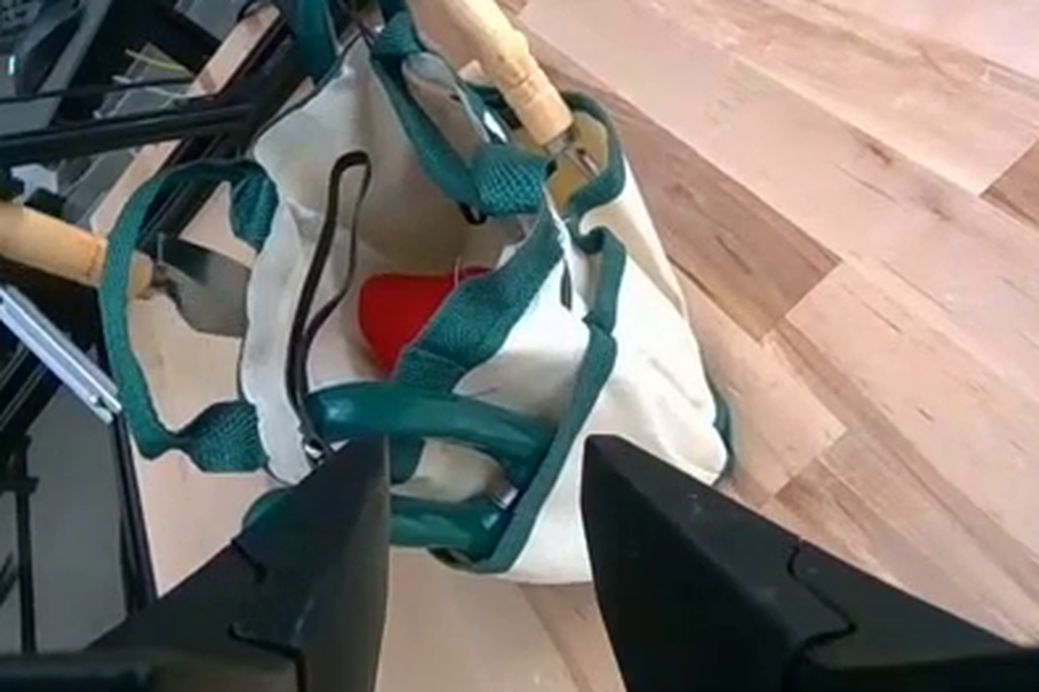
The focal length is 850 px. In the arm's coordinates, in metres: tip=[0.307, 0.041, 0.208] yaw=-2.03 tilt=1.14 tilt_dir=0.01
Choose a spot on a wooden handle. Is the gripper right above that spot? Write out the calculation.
Wooden handle: pixel (551, 122)
Going straight down, the gripper lands at: (1000, 689)
Gap right in the picture: about -0.045 m
Gap up in the picture: about 0.167 m
Picture right, in the arm's axes = (cos(yaw), sin(yaw)) = (cos(-2.03), sin(-2.03)) = (-0.443, -0.896)
Picture up, in the arm's axes = (-sin(yaw), cos(yaw)) = (0.896, -0.443)
Move = gap right * picture right + gap up * picture up = -0.045 * (-0.443, -0.896) + 0.167 * (0.896, -0.443) = (0.170, -0.034) m
Goal = tip + move = (0.307, 0.041) + (0.170, -0.034) = (0.477, 0.007) m
Length of the move = sqrt(0.170^2 + (-0.034)^2) = 0.173 m
Lined up (within 0.02 m)? 0.173 >= 0.02, so no
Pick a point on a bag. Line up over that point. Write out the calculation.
Bag: pixel (545, 356)
Going straight down, the gripper lands at: (1000, 689)
Gap right in the picture: about -0.056 m
Gap up in the picture: about 0.079 m
Picture right, in the arm's axes = (cos(yaw), sin(yaw)) = (cos(-2.03), sin(-2.03)) = (-0.443, -0.896)
Picture up, in the arm's axes = (-sin(yaw), cos(yaw)) = (0.896, -0.443)
Move = gap right * picture right + gap up * picture up = -0.056 * (-0.443, -0.896) + 0.079 * (0.896, -0.443) = (0.096, 0.015) m
Goal = tip + move = (0.307, 0.041) + (0.096, 0.015) = (0.403, 0.056) m
Length of the move = sqrt(0.096^2 + 0.015^2) = 0.097 m
Lined up to begin with (within 0.02 m)? 0.097 >= 0.02, so no
